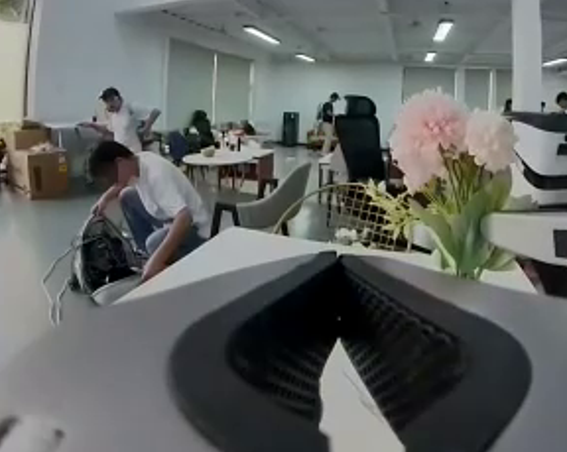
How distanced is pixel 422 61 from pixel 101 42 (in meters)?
5.75

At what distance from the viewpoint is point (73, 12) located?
2.95m

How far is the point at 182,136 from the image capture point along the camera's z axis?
5094 mm

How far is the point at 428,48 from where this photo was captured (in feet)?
14.27

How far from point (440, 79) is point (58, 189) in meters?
6.49

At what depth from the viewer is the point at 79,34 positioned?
10.416ft

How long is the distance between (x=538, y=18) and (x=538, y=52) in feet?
1.09

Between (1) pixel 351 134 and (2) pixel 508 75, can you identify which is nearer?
(1) pixel 351 134

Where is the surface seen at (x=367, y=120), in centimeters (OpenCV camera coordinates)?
(59.9, -73.4, 198.5)

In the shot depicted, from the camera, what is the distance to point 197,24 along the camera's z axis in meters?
4.86

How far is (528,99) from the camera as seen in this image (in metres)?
1.97

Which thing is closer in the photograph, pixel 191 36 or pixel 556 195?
pixel 556 195

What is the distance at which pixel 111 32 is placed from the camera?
3548mm

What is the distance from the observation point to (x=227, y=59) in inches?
236.35

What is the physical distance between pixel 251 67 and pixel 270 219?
610.3 centimetres

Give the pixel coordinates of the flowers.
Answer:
[451,140]

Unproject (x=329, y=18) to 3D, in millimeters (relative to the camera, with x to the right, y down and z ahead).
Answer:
(666, -3215, 3835)

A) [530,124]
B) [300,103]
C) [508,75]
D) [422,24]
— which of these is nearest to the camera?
[530,124]

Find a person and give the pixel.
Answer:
(142, 205)
